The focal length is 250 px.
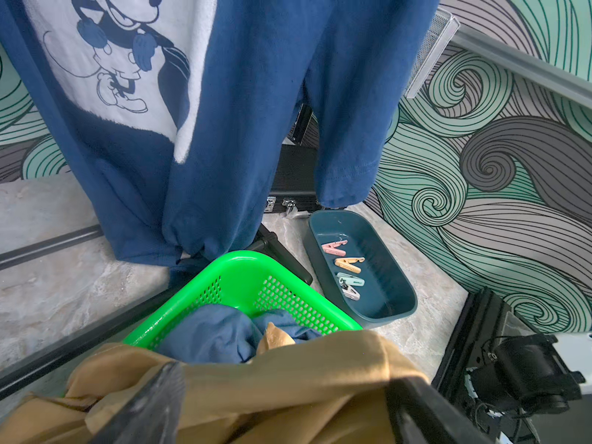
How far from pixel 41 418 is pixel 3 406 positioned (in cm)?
14.2

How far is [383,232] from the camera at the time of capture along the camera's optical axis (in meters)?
0.700

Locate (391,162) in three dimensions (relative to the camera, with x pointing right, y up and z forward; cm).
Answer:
(28.2, 16.5, 76.2)

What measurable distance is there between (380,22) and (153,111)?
0.233 metres

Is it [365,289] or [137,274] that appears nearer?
[137,274]

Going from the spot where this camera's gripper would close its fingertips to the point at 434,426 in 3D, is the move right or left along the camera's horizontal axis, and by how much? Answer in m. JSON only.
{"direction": "right", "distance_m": 0.041}

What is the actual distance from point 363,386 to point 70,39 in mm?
343

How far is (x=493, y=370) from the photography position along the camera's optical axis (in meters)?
0.408

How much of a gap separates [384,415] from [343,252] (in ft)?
1.583

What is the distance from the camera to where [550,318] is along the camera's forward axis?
0.627 meters

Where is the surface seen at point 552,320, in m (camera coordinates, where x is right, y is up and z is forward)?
(0.616, -0.223, 0.625)

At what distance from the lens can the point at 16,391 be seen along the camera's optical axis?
0.820 ft

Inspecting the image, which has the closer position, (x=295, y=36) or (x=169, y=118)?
(x=295, y=36)

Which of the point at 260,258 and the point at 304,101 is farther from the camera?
the point at 260,258

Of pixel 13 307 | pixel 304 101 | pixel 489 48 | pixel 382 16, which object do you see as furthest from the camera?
pixel 489 48

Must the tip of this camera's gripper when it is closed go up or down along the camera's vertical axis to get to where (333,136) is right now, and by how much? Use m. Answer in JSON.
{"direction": "up", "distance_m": 0.125}

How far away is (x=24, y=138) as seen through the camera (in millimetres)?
418

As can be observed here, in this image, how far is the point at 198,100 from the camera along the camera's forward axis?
0.233 m

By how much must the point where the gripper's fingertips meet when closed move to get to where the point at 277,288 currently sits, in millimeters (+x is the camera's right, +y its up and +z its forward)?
(-24, -43, 283)

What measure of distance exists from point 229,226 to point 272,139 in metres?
0.121

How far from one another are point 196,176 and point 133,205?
0.143 meters

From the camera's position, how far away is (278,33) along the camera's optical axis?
0.195m

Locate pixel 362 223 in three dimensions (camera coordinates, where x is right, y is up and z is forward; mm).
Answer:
(155, -5, 596)

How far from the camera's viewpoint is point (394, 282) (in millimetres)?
517

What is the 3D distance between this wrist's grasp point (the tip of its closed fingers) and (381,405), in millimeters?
38

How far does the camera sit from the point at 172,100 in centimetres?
25.5

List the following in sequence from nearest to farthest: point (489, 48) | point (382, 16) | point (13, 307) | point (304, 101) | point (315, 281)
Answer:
point (382, 16) < point (304, 101) < point (13, 307) < point (315, 281) < point (489, 48)
